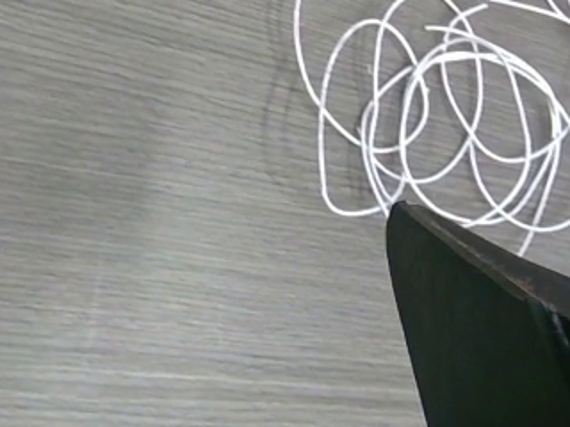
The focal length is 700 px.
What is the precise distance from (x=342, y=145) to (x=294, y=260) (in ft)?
0.183

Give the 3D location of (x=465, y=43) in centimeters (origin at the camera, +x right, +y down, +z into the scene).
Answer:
(8.7, -8.3, 34.6)

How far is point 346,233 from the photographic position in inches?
12.70

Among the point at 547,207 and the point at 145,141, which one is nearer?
the point at 145,141

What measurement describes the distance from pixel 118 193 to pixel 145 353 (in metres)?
0.065

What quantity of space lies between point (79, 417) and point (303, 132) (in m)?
0.148

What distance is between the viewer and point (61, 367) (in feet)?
0.871

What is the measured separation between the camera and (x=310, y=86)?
30.5cm

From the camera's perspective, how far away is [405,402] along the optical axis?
13.75 inches

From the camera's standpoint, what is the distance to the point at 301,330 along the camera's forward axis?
1.038 ft

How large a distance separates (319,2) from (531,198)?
6.12 inches

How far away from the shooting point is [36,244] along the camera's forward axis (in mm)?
255

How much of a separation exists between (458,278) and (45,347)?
0.626 ft

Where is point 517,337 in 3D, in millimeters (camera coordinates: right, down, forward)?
(30, 16, 98)

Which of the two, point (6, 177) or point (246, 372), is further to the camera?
point (246, 372)

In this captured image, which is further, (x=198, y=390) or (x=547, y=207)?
(x=547, y=207)

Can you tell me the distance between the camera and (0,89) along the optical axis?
242mm

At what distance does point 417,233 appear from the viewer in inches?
5.36

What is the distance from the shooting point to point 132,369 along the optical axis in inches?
11.01

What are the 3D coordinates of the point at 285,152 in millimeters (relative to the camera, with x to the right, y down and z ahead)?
(0, -27, 303)

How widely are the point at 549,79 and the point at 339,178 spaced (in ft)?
0.453

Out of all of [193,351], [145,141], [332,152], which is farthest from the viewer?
[332,152]

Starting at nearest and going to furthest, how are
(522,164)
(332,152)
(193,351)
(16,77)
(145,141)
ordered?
(16,77) → (145,141) → (193,351) → (332,152) → (522,164)
